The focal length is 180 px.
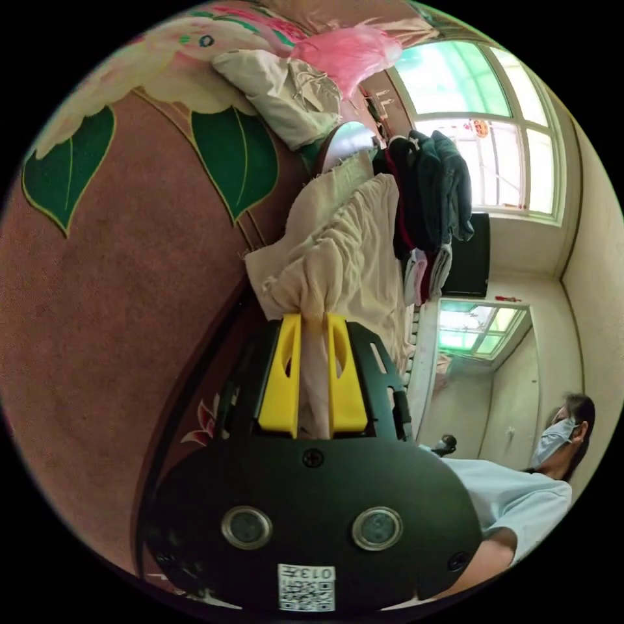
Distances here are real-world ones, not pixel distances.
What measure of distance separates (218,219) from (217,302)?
9.5cm

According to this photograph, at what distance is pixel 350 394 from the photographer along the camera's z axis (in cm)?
7.2

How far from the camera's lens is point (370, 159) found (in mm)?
338

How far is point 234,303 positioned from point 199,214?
0.11 meters

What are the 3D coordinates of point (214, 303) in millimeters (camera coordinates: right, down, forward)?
(-109, -13, 180)

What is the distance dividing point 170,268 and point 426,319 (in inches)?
79.36

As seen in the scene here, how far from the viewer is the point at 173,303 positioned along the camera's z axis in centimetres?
14.5

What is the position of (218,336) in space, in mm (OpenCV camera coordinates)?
(-107, 23, 186)

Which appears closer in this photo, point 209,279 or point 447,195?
point 209,279

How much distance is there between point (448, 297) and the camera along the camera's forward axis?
1720mm

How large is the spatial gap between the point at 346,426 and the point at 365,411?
0.01 metres

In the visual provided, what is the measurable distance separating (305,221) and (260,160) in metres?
0.13

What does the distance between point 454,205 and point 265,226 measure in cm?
50.3

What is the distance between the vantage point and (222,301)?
188mm

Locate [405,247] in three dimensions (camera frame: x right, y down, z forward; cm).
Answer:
(30.9, -23.2, 55.3)

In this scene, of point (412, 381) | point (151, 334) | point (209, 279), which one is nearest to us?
point (151, 334)

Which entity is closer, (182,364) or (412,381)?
(182,364)

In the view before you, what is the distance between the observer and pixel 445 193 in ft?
1.12

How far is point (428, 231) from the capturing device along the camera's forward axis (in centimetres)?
47.3

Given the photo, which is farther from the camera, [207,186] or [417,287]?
[417,287]

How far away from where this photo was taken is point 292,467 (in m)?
0.04

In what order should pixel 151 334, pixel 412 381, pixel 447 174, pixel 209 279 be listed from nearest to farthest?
1. pixel 151 334
2. pixel 209 279
3. pixel 447 174
4. pixel 412 381

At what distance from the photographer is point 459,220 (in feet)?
1.30
